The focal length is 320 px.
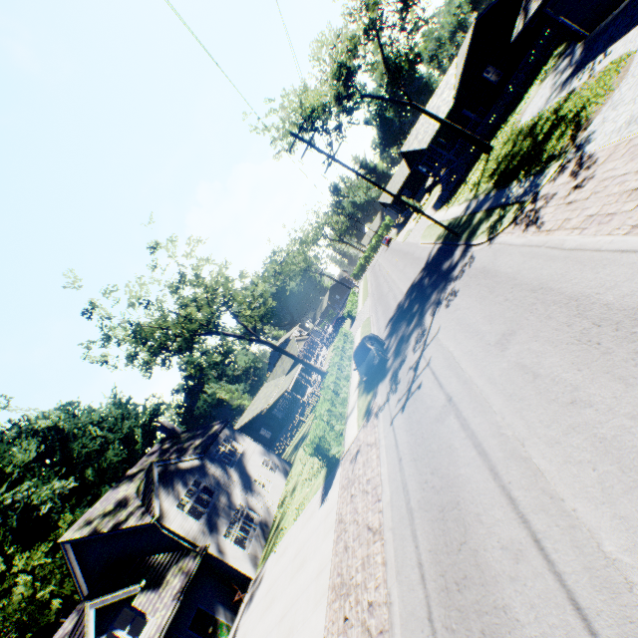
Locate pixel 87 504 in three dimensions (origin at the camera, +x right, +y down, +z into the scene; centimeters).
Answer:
(-3033, 2433, 4175)

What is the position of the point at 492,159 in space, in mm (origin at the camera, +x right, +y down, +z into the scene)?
(12295, -11309, 22547)

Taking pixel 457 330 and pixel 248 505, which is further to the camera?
pixel 248 505

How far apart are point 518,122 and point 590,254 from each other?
20259 millimetres

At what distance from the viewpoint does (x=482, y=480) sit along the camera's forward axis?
6.79 meters

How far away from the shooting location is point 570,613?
4.14m

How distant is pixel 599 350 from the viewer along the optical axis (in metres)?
5.95

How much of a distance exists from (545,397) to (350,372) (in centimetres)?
2049

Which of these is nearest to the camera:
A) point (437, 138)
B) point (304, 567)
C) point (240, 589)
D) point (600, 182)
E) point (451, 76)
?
point (600, 182)

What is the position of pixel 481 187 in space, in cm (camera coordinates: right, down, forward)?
(1071, -861, 2095)

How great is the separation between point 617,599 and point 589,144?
13.0m

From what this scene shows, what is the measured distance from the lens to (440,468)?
839 centimetres

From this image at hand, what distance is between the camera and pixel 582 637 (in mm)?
3902

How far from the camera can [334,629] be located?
8.66 meters

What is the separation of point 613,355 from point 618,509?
2.62 meters

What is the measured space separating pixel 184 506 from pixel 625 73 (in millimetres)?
30269

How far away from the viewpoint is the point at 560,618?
421cm

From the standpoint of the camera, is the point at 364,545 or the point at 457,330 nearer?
the point at 364,545

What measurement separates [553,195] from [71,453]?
58.2 m

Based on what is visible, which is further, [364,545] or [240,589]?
[240,589]

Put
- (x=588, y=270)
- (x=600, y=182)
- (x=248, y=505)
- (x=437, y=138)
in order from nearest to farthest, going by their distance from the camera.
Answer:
1. (x=588, y=270)
2. (x=600, y=182)
3. (x=248, y=505)
4. (x=437, y=138)

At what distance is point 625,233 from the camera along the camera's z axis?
6.98 m

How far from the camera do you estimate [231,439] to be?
27500 mm
